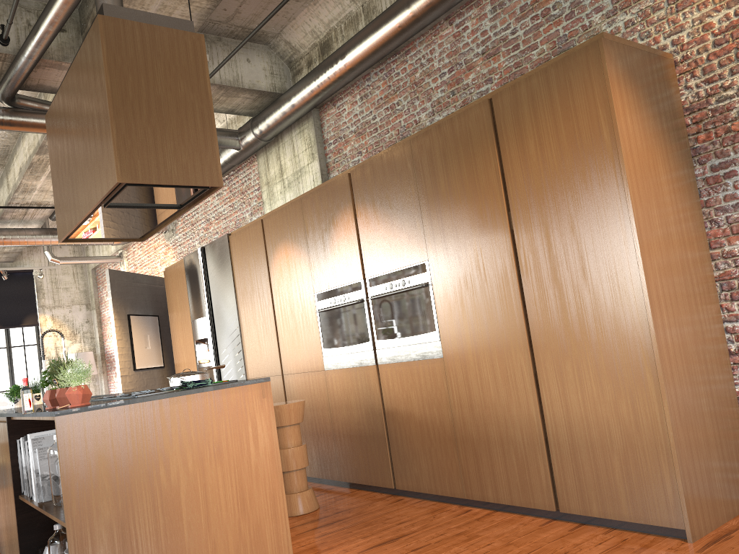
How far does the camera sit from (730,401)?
13.5ft

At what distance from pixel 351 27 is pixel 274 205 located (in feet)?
8.56

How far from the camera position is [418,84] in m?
6.44

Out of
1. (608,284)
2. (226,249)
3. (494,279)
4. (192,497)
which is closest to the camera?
(192,497)

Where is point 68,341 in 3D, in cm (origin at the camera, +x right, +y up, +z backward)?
(-759, -111, -1615)

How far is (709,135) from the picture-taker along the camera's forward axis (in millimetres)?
4256

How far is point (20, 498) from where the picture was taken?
456 centimetres

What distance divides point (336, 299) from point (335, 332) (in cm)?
33

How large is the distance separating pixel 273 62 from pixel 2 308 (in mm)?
11042

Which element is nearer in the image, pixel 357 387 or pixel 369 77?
pixel 357 387

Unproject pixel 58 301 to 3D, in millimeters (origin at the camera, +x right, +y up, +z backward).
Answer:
(-7843, -108, -16149)

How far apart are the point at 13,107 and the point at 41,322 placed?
33.5ft

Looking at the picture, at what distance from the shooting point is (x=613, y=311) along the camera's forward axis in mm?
3900

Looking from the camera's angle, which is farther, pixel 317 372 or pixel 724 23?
pixel 317 372

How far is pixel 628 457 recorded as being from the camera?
12.8 feet

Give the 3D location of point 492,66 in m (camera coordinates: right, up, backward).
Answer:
(1.09, 2.06, -5.69)

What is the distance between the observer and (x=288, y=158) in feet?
27.3

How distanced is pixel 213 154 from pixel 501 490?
3.13m

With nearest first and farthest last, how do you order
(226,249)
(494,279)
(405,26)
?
(494,279) → (405,26) → (226,249)

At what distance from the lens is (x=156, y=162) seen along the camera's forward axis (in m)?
3.87

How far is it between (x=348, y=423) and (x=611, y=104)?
3.78m

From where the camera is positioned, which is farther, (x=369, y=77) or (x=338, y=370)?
(x=369, y=77)

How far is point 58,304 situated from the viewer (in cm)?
1613
